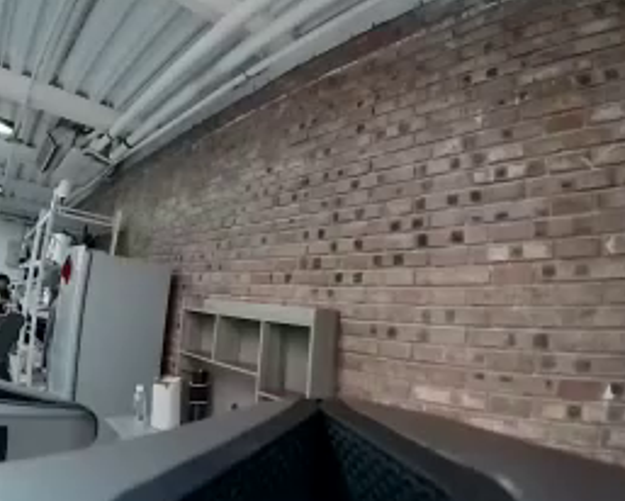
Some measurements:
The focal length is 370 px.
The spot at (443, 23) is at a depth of 1.22 metres.
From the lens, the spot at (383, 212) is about 1.27 metres away.
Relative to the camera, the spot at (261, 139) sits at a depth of 1.89 metres.
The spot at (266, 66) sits 1.76 metres from the camera.
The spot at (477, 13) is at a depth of 1.12 metres.
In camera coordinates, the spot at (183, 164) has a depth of 2.52 metres.
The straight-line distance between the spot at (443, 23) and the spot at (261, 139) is 1.07 metres.
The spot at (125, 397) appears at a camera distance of 1.87 metres.
